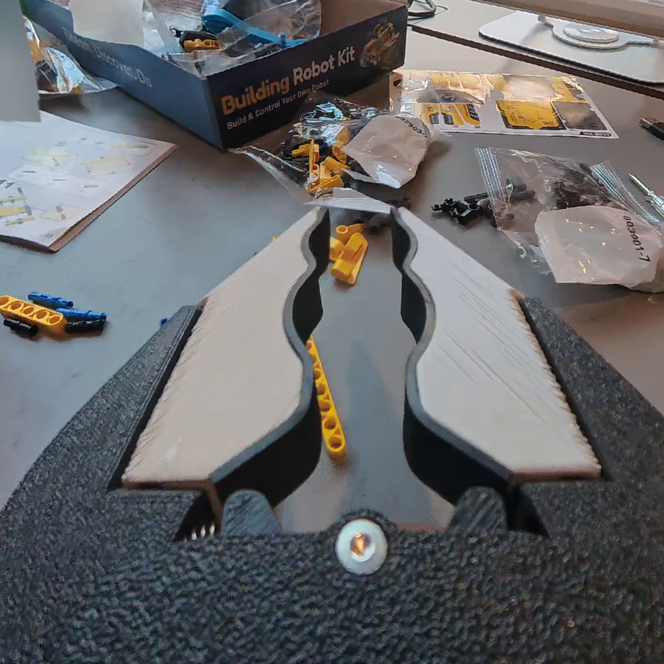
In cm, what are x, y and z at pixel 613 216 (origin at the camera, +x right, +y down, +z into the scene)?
(15.5, -6.5, 22.7)

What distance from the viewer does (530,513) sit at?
2.51 inches

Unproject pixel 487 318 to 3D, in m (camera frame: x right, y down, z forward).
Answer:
(0.032, -0.004, 0.090)

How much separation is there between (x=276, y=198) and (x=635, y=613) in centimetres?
28.2

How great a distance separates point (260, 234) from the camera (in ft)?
0.90

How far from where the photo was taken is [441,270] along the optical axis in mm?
103

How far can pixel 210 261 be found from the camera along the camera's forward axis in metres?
0.26

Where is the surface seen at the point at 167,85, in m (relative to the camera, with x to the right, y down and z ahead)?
(-0.124, -0.192, 0.327)

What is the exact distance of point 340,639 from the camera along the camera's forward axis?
0.05 meters

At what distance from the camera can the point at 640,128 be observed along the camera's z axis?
0.34m

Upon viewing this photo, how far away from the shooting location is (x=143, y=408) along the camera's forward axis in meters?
0.08

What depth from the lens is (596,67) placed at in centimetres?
41.4

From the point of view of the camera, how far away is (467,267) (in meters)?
0.10
